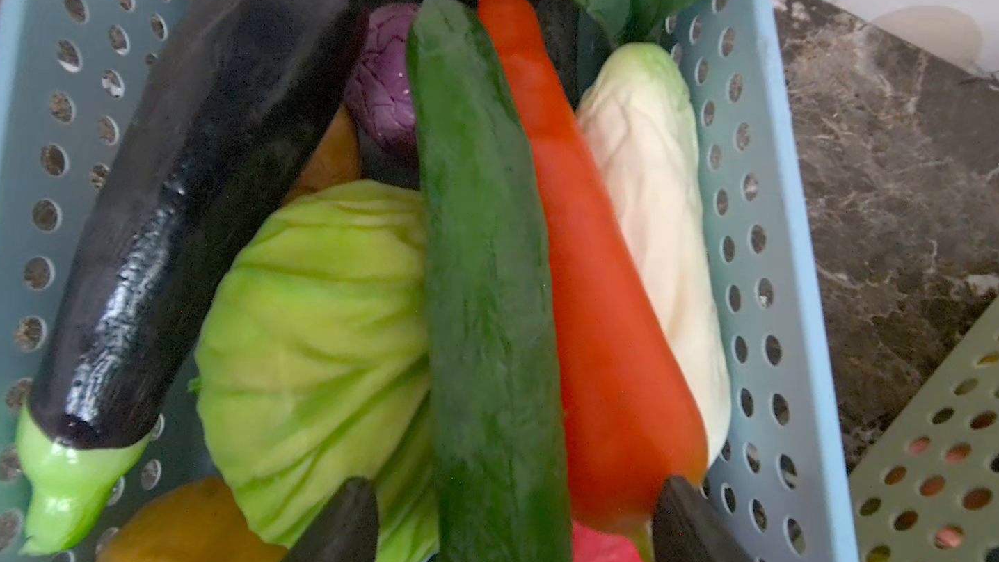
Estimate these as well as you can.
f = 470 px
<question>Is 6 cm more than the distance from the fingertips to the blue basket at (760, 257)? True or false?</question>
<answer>False</answer>
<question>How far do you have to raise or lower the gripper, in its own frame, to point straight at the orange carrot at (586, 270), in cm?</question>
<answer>Up: 3.1 cm</answer>
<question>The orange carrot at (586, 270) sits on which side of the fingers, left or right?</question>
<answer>Right</answer>
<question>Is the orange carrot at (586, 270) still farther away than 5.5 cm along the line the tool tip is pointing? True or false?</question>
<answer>False</answer>
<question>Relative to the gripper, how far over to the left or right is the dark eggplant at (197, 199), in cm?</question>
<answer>Left: 7.6 cm</answer>
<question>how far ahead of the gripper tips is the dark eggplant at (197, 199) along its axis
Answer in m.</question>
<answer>Around 0.047 m</answer>
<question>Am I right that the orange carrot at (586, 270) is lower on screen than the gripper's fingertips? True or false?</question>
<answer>False</answer>
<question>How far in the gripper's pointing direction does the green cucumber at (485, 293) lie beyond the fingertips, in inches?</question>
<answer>Around 0.6 in</answer>
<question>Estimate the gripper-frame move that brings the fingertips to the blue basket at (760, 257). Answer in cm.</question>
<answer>Right: 7.4 cm, then up: 2.3 cm, then forward: 5.7 cm</answer>
